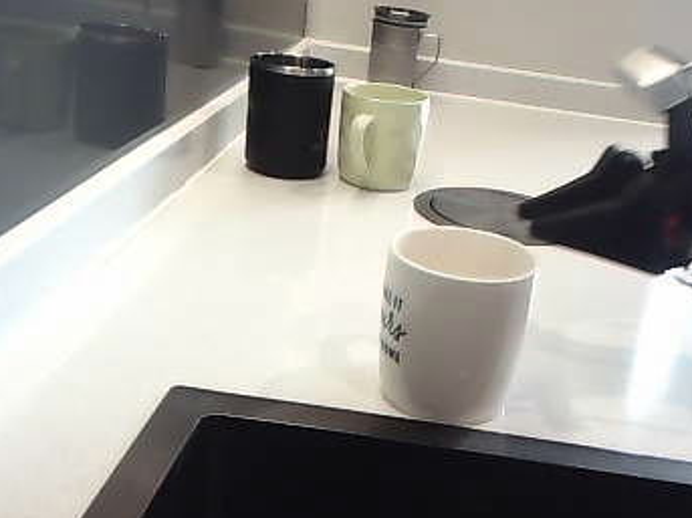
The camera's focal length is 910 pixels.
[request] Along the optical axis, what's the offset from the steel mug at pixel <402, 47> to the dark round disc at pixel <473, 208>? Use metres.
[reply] -0.415 m.
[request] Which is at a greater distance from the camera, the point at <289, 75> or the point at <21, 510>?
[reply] The point at <289, 75>.
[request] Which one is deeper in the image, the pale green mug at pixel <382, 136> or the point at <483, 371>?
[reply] The pale green mug at pixel <382, 136>.
